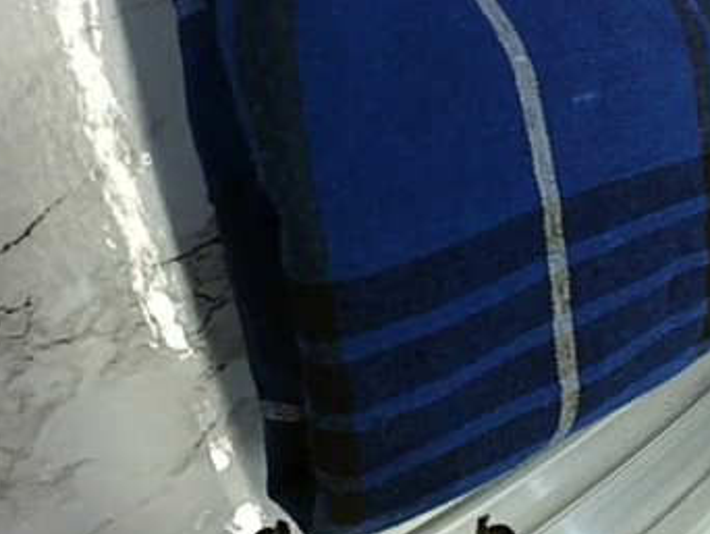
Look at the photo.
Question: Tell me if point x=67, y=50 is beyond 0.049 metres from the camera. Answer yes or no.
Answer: yes

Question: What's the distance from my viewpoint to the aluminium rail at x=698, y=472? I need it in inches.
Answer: 7.1

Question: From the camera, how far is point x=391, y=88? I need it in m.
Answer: 0.080

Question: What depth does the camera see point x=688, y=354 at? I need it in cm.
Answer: 12.0

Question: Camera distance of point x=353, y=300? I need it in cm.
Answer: 8.2

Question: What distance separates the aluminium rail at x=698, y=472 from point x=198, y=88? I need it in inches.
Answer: 6.7

